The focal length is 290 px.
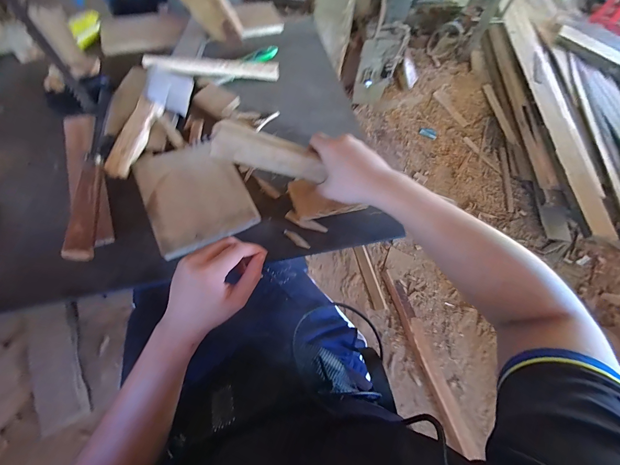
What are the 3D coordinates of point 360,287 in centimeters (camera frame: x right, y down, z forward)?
(20.5, 22.8, 119.0)

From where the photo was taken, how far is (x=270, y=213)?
0.46m

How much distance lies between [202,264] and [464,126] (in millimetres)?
1744

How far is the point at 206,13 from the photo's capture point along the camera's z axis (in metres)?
0.52

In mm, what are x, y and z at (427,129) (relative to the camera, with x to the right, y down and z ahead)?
(636, -558, 1602)

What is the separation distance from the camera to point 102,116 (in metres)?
0.48

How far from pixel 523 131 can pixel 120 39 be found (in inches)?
67.54

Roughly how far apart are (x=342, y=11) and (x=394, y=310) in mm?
1151

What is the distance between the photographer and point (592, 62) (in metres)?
1.76

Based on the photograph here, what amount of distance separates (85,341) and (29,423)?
250 mm

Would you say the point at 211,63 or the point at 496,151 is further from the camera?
the point at 496,151

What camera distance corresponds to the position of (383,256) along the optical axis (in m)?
1.26

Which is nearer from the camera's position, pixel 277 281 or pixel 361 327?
pixel 277 281

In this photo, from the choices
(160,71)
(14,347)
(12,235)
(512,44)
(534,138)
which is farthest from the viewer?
(512,44)

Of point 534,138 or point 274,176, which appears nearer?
point 274,176

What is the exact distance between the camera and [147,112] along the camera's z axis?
49.1cm

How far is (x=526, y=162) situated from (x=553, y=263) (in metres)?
0.52

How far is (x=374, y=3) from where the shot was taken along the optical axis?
1185 mm

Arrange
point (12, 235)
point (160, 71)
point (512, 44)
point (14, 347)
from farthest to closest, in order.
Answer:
point (512, 44) → point (14, 347) → point (160, 71) → point (12, 235)

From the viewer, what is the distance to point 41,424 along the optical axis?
84.3 cm

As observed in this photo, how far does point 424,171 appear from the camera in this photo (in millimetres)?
1509

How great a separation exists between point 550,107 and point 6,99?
2029 mm

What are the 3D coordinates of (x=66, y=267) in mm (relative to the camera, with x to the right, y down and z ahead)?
(-344, 49, 403)
